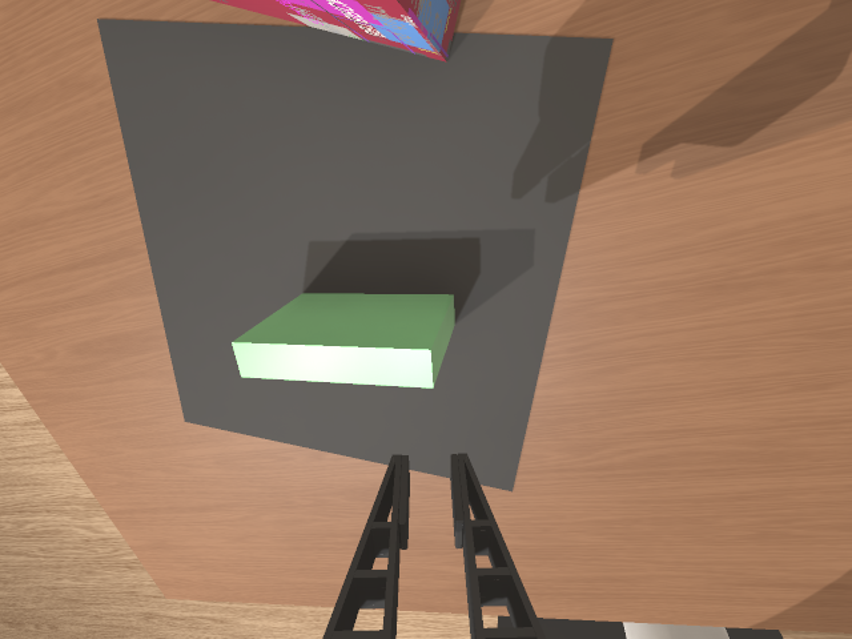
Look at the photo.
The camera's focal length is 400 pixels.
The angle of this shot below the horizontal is 64°.
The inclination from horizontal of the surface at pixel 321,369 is 0°.
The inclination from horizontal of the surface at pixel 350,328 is 90°.
